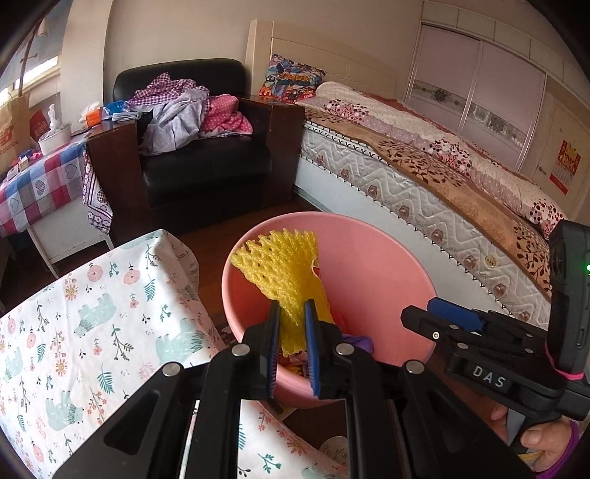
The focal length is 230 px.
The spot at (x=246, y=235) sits 23.9 cm from the camera.
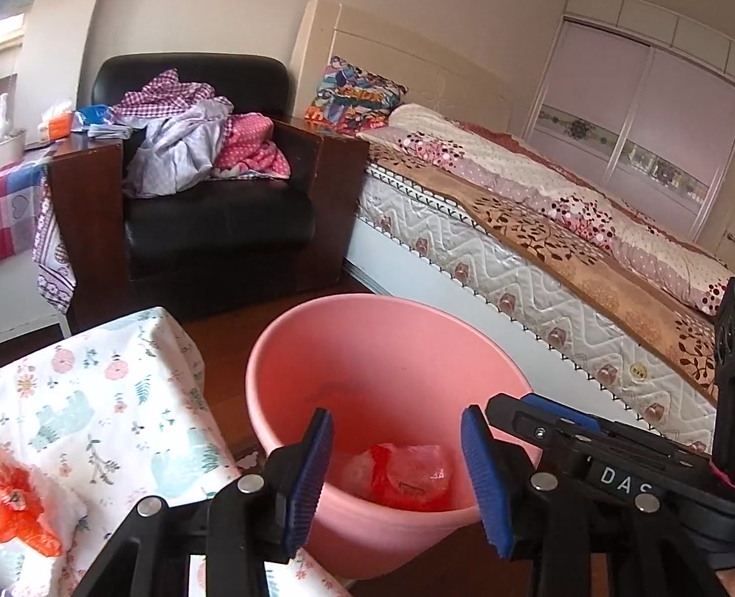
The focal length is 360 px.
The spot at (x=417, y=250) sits 104.2 cm from the camera.
